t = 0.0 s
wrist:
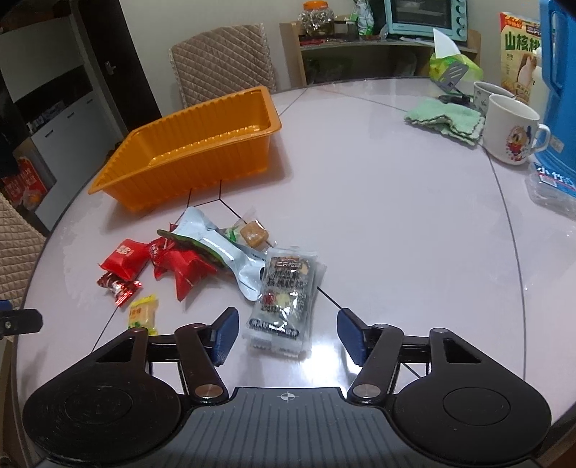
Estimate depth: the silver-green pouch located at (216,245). roughly 8.9 in
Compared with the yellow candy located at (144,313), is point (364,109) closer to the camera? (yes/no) no
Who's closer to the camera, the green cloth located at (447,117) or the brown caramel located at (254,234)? the brown caramel
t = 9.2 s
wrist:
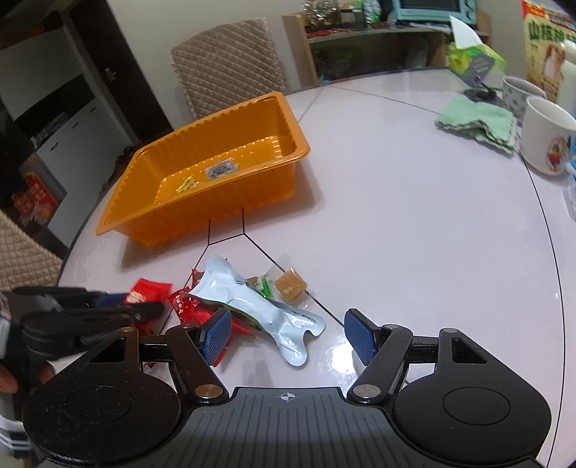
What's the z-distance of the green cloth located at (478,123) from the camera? roughly 10.7 in
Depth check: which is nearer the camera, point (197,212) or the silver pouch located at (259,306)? the silver pouch located at (259,306)
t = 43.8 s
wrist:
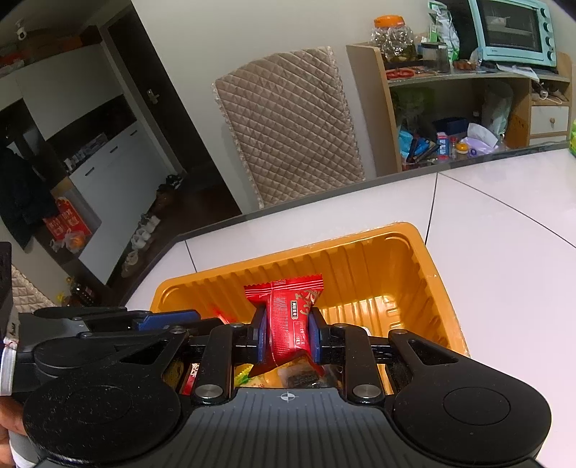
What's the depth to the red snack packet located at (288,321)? roughly 5.2 in
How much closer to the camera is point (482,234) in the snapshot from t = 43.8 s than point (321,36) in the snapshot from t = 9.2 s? 19.0 in
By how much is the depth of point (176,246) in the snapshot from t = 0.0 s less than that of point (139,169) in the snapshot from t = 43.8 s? 81.7 in
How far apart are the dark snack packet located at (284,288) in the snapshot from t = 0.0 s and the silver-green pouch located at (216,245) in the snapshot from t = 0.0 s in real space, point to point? roughly 2.9 in
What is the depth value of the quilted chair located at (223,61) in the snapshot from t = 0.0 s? roughly 37.2 in
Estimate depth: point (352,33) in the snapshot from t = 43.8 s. roughly 31.2 in
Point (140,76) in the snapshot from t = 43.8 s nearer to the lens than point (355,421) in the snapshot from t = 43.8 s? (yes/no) no
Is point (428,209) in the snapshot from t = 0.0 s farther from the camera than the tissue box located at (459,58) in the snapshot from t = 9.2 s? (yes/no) no
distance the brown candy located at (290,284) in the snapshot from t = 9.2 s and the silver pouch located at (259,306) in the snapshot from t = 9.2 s roughly 1.3 in
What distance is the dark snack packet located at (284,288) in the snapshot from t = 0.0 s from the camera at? roughly 7.8 in
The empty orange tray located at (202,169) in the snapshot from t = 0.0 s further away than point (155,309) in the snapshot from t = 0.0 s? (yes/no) yes
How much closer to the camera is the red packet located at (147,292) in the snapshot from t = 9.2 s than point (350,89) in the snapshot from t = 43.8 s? 28.9 in
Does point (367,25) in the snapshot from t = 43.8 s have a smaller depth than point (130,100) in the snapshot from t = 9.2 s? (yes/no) yes
